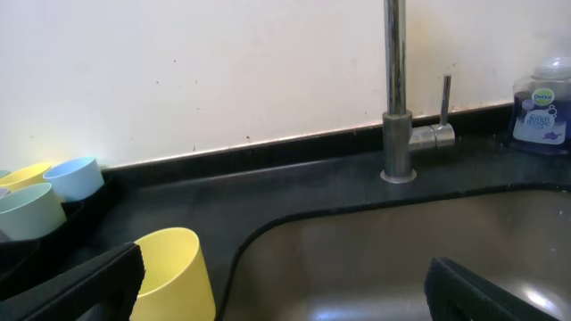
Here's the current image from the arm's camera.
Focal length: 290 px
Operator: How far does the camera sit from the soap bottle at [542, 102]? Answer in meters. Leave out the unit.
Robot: 0.417
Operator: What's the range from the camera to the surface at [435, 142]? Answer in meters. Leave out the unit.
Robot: 0.397
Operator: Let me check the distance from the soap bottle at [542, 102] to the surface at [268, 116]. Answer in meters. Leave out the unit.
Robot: 0.403
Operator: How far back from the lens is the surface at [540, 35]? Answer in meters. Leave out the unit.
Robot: 0.441
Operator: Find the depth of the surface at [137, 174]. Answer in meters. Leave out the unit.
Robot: 0.530
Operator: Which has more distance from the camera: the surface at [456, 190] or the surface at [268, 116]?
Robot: surface at [268, 116]
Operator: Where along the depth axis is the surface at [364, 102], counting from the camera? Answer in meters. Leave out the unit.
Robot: 0.478
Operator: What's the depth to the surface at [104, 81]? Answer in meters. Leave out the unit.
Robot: 0.477
